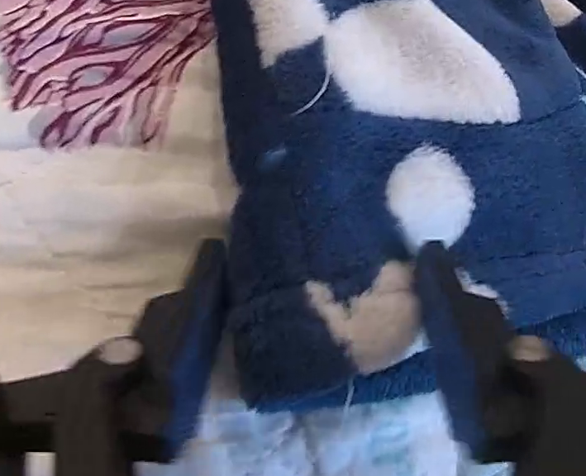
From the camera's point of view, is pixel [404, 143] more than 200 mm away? No
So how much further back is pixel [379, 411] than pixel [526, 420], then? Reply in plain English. Estimated 53 mm.
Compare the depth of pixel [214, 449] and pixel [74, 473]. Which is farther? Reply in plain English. Farther: pixel [214, 449]
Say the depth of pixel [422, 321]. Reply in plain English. The depth is 102 mm.
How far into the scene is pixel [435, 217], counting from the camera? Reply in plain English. I'd estimate 113 mm.
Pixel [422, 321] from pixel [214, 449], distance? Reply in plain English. Looks like 53 mm.
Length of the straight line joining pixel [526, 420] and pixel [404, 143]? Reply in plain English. My estimate is 69 mm.
